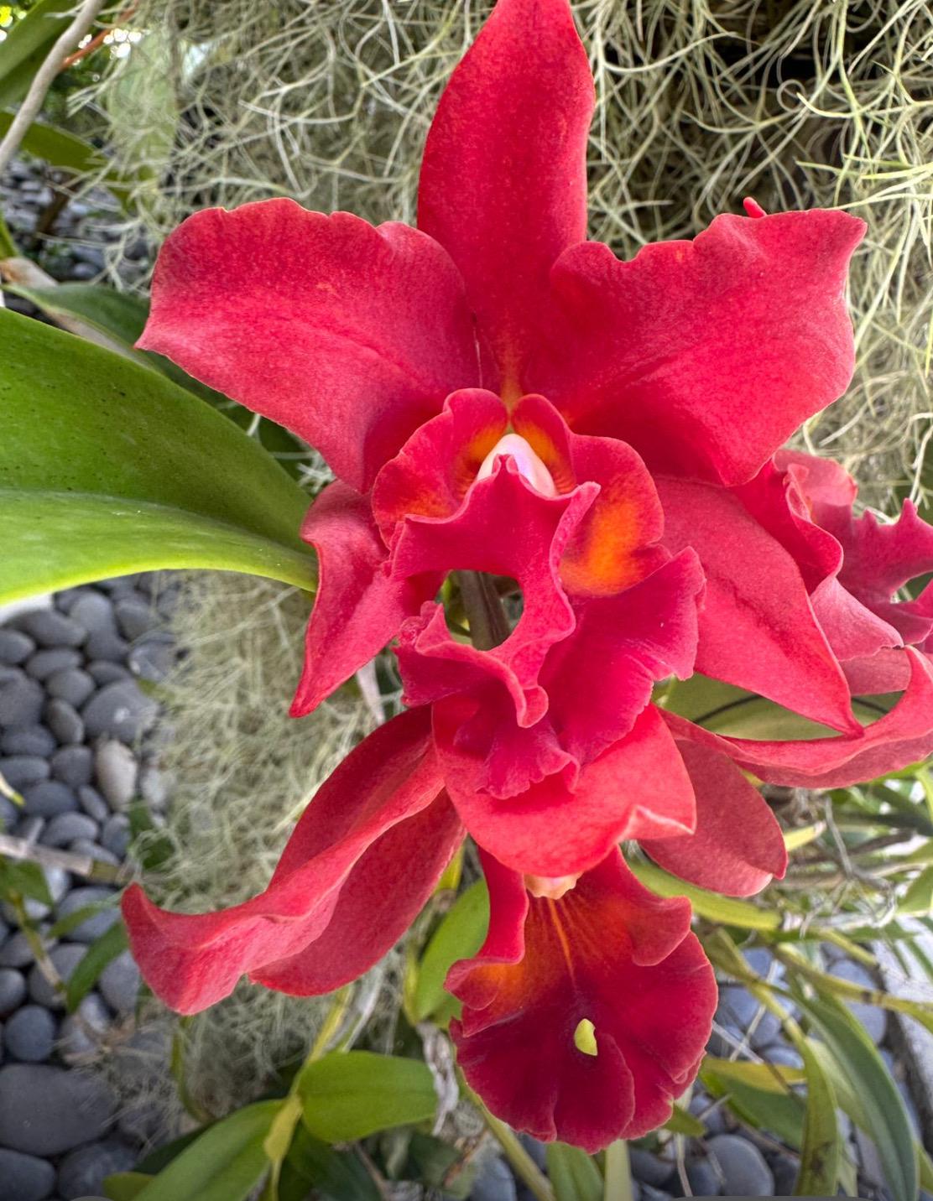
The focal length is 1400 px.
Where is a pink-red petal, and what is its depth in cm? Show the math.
Pixel: (315, 324)
Endpoints: (156, 264), (471, 384)
Span in pixels = sqrt((471 - 156)^2 + (384 - 264)^2) = 337 px
Physical span ≈ 5.3 cm
Distance from the camera = focal length * physical span / span in pixels = 1400 * 5.3 / 337 = 22.0 cm
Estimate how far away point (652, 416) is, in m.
0.232
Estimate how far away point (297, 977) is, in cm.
23.3
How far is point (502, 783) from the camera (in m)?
0.206
